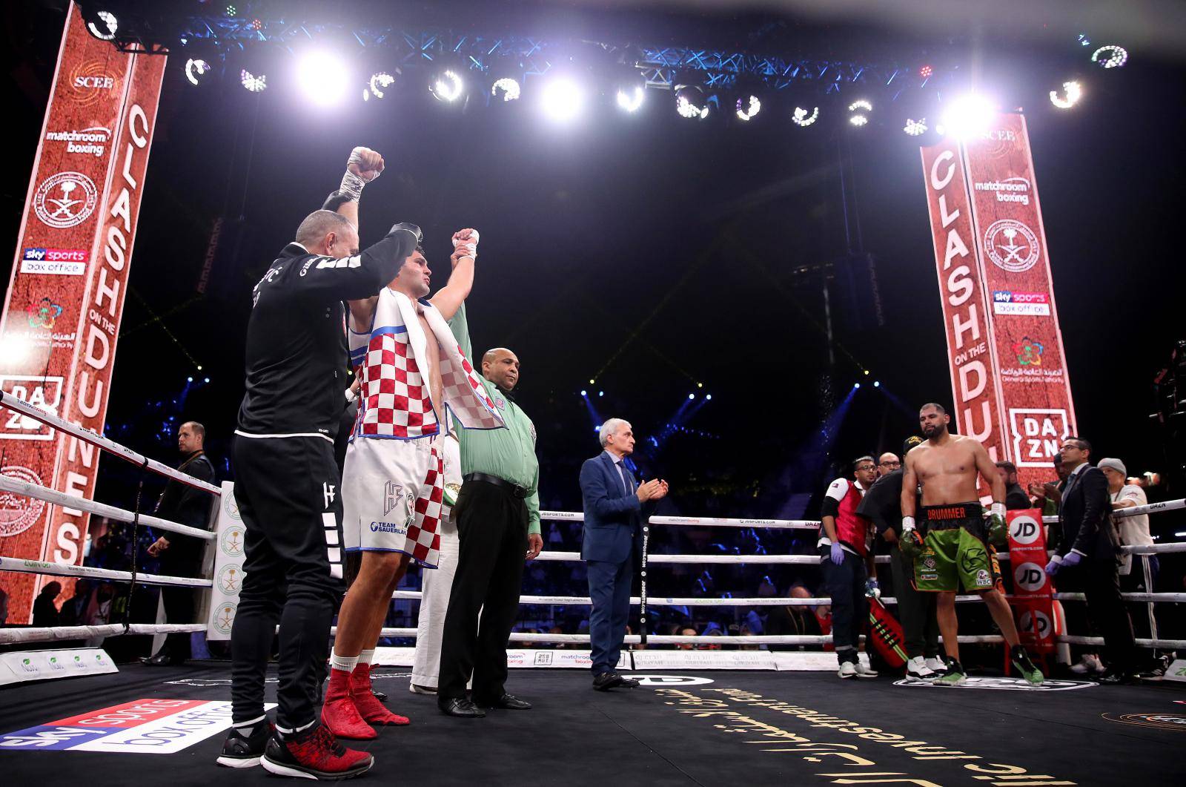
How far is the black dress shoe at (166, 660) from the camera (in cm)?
386.5
